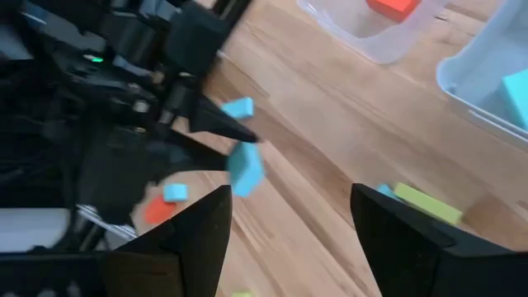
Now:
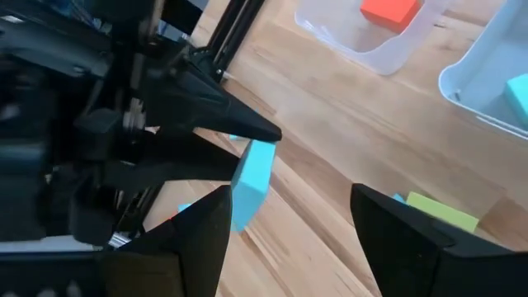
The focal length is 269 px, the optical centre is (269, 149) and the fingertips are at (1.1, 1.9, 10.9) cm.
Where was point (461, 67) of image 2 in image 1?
[459, 61]
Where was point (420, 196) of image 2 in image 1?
[407, 187]
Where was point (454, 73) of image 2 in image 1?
[452, 66]
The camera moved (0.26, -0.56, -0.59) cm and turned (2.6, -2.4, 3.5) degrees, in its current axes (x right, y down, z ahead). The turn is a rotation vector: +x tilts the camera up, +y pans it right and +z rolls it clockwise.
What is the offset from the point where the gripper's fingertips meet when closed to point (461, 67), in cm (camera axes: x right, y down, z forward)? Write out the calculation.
Same point in image 1: (459, 61)
Lens distortion: small
Corrected for the turn = (459, 61) rotated by (-2.6, 2.4, -3.5) degrees = (468, 60)
Shift in x = 468 - 461 = 7 px, too small to triangulate
Estimated depth ≈ 25.3 cm
Right of the camera ≈ 18.4 cm
Down from the camera ≈ -7.9 cm
Offset = (right, down, depth) - fingertips = (18.4, -7.9, 25.3) - (1.1, 1.9, 10.9) = (17.3, -9.8, 14.4) cm
Is that point where the fingertips would close? no
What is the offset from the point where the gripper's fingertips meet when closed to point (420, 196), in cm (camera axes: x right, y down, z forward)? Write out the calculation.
Same point in image 1: (407, 187)
Lens distortion: small
Corrected for the turn = (407, 187) rotated by (-2.6, 2.4, -3.5) degrees = (425, 191)
Shift in x = 425 - 420 = 5 px, too small to triangulate
Estimated depth ≈ 28.1 cm
Right of the camera ≈ 16.0 cm
Down from the camera ≈ 5.0 cm
Offset = (right, down, depth) - fingertips = (16.0, 5.0, 28.1) - (1.1, 1.9, 10.9) = (14.9, 3.1, 17.2) cm
Is that point where the fingertips would close? no
